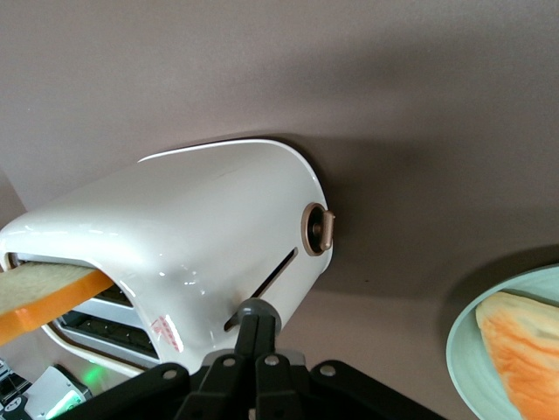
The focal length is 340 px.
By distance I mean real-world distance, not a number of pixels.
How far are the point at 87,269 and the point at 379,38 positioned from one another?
0.233 metres

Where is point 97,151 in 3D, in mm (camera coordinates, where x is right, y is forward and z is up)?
(-228, 411, 72)

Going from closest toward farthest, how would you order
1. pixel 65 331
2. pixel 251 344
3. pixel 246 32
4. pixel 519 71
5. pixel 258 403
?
pixel 258 403
pixel 251 344
pixel 519 71
pixel 246 32
pixel 65 331

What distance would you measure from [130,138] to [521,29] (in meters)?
0.355

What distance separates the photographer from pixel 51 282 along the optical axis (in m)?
0.196

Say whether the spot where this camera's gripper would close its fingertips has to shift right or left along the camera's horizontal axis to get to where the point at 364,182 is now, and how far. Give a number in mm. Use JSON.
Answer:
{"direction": "right", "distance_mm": 73}

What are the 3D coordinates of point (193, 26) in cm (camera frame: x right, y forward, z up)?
(-7.4, 27.3, 15.1)

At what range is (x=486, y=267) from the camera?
24.8 centimetres

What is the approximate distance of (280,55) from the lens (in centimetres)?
25.0

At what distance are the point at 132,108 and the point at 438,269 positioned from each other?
0.330m

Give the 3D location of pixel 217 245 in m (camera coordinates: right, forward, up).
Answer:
(-0.035, 0.177, -0.018)

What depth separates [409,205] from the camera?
25.5 cm

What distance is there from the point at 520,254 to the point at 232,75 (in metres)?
0.254

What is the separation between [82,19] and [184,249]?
30.0 cm

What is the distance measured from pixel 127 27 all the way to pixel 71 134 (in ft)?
0.604

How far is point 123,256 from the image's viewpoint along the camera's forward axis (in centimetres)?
16.9

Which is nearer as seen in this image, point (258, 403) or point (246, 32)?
point (258, 403)

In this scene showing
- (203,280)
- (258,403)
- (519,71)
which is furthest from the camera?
(519,71)

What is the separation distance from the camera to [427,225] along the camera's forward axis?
0.838 ft

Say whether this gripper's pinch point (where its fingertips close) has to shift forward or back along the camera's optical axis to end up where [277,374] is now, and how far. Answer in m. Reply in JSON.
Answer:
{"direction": "back", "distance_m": 0.054}

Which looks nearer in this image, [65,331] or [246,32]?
[246,32]

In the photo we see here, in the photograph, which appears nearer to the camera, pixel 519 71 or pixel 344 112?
pixel 519 71

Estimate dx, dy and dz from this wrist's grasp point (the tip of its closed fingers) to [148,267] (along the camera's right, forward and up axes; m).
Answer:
(-0.057, 0.009, 0.026)

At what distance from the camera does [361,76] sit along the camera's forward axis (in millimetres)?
231

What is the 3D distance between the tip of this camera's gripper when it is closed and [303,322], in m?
0.230

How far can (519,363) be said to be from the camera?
0.717 ft

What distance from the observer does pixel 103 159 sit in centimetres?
41.2
